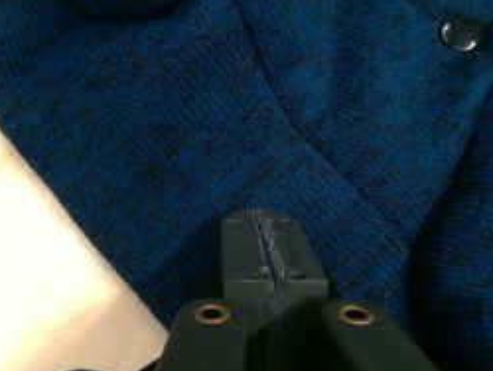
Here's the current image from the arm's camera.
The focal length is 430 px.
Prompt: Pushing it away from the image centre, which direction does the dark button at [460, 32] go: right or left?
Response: right

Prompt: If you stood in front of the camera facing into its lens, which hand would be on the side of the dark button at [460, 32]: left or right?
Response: left

